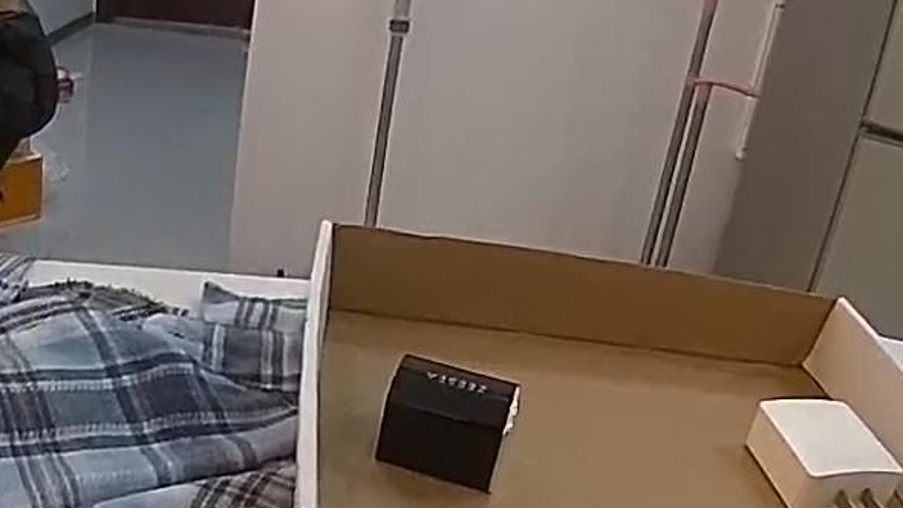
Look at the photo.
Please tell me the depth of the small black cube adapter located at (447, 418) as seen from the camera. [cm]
30.0 centimetres
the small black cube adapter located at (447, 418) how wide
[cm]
3.9 centimetres
